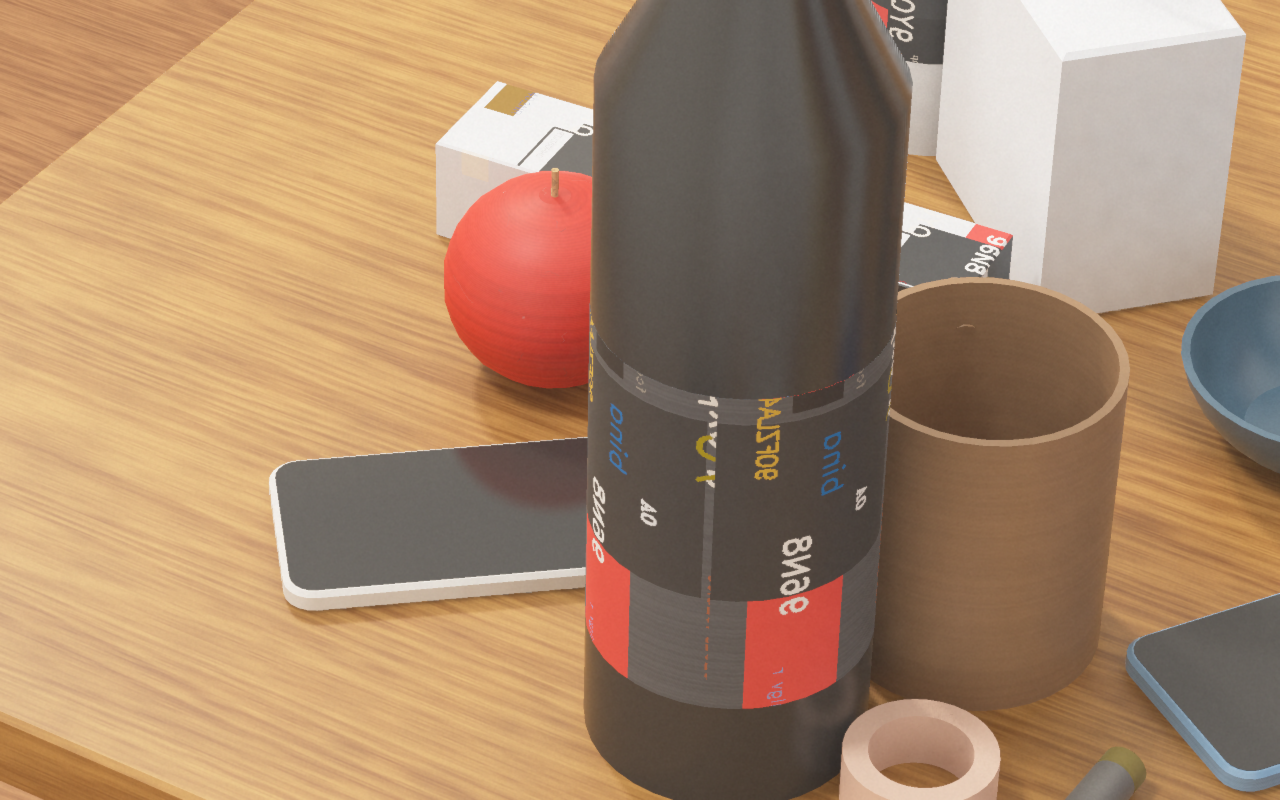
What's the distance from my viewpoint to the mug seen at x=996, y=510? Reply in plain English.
The depth is 124 cm.

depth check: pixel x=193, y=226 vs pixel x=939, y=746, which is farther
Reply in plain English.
Pixel x=193, y=226 lies farther out.

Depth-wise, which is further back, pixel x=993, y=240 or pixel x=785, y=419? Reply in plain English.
It's pixel x=993, y=240.

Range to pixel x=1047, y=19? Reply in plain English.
Roughly 140 cm.

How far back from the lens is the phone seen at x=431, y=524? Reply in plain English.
134 cm or so.

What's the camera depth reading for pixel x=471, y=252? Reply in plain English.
The depth is 138 cm.

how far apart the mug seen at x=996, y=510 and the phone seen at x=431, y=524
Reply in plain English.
About 20 cm, straight-line.

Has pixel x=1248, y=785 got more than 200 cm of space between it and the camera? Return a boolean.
false

